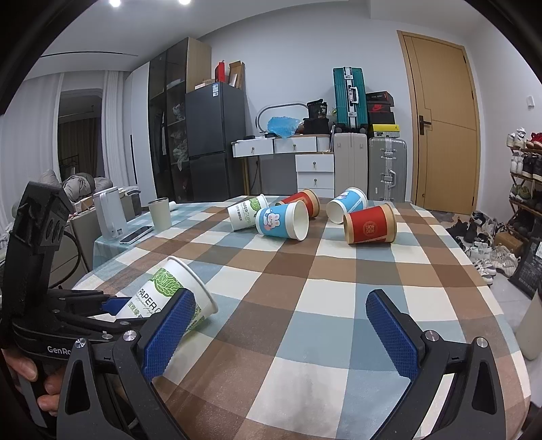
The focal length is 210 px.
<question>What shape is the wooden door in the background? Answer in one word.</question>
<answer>Rectangular</answer>
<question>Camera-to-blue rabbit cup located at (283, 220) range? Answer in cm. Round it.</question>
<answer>Roughly 36 cm.</answer>
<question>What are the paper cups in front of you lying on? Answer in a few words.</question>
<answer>A checked tablecloth</answer>
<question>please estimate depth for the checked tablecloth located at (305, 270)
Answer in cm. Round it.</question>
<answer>Roughly 29 cm.</answer>
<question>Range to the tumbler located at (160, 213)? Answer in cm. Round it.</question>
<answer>Roughly 68 cm.</answer>
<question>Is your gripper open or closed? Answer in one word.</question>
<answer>Open</answer>
